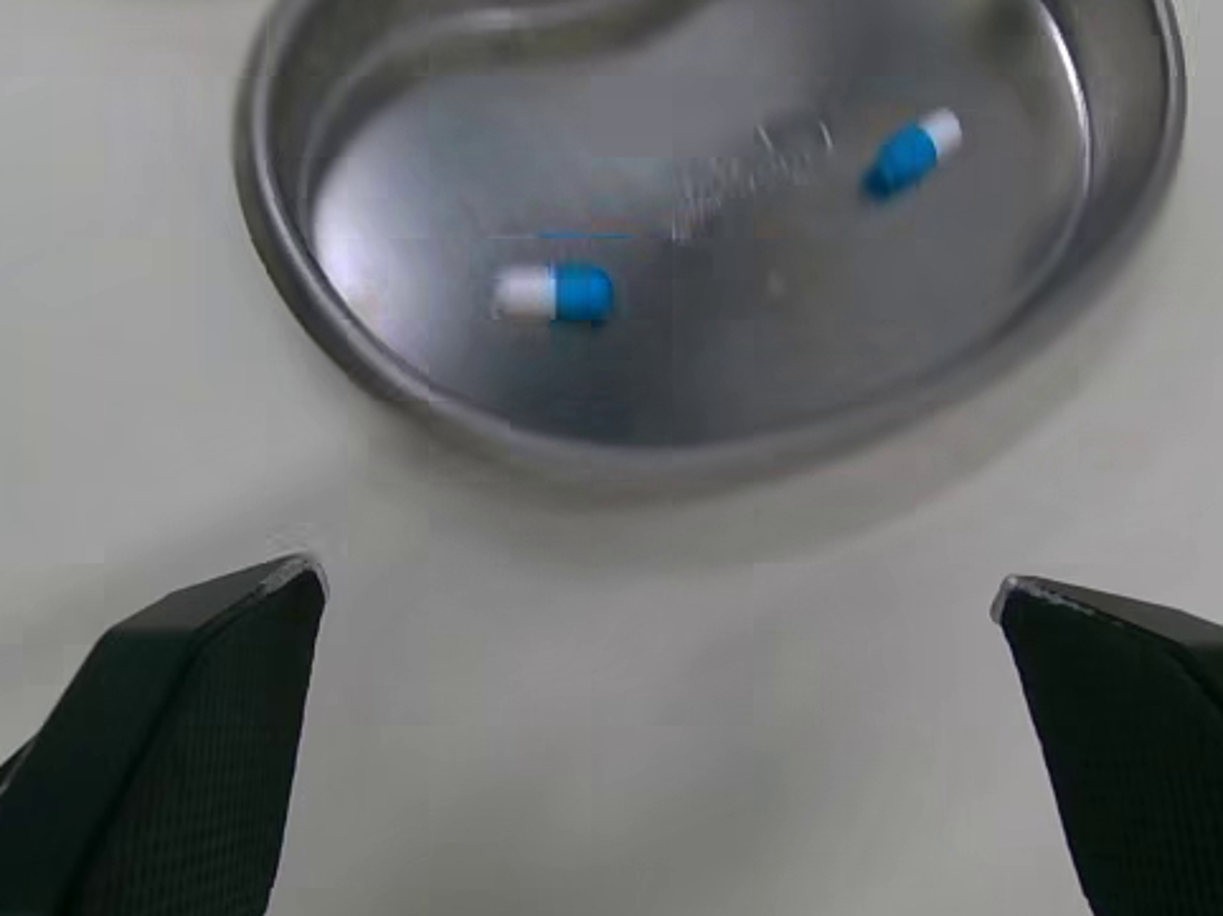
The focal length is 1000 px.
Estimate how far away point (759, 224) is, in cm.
18.7
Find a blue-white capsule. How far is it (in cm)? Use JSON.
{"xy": [531, 293], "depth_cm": 17.4}
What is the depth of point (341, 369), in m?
0.153
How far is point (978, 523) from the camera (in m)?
0.174
